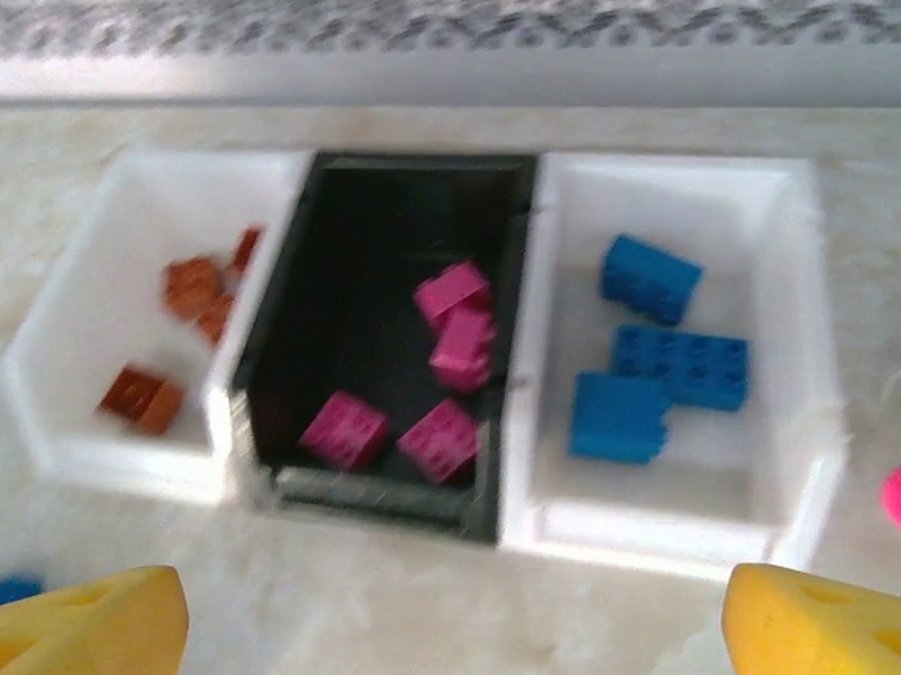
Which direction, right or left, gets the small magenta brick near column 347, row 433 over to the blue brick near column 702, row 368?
right
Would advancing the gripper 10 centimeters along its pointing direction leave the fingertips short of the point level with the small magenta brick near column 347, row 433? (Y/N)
Y
